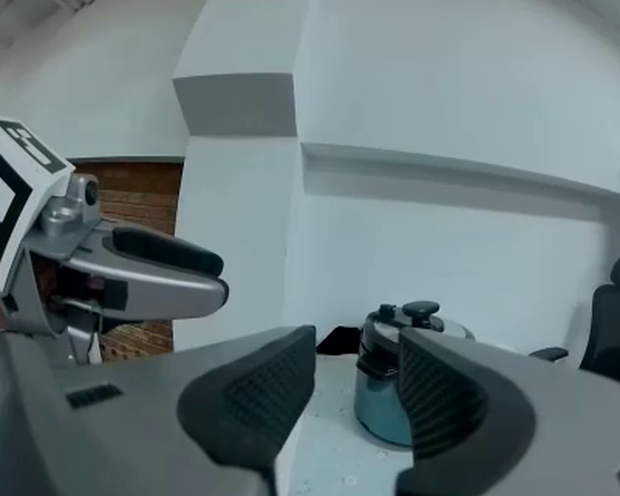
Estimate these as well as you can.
Find a cooker. Give the pixel, then the depth in centimetres.
column 379, row 408, 39.5 centimeters
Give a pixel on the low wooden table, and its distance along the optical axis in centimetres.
I'd need a view that shows the low wooden table, and this one doesn't.
